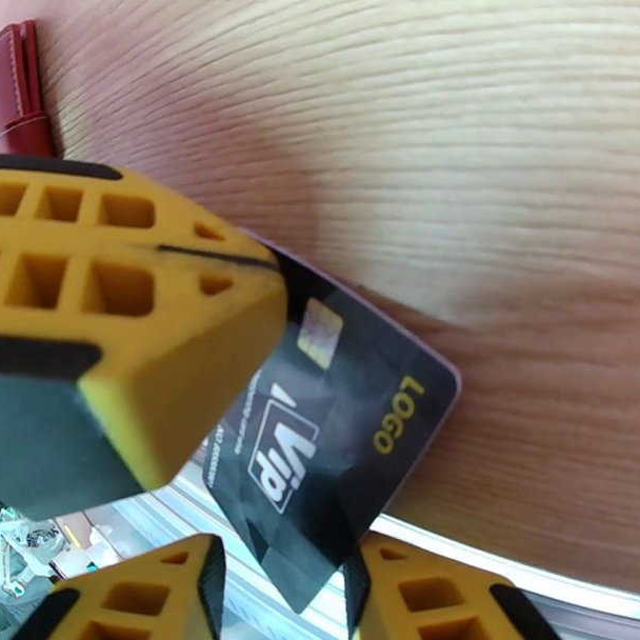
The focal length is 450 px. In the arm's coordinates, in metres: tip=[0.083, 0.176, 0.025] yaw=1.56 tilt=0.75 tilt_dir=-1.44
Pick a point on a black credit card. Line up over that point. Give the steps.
Black credit card: at (337, 443)
Spot straight below the gripper: (309, 532)
Offset right in the image ≈ 0.002 m
Offset up in the image ≈ 0.028 m
Image right, in the arm's axes = (cos(yaw), sin(yaw)) = (cos(1.56), sin(1.56)) = (0.011, 1.000)
Image up, in the arm's axes = (-sin(yaw), cos(yaw)) = (-1.000, 0.011)
Move = offset right × image right + offset up × image up = 0.002 × (0.011, 1.000) + 0.028 × (-1.000, 0.011) = (-0.028, 0.002) m
Goal = tip + move = (0.083, 0.176) + (-0.028, 0.002) = (0.055, 0.178) m
Length of the move = √((-0.028)² + 0.002²) = 0.028 m
Lined up before moving (within 0.02 m)? 0.028 ≥ 0.02, so no
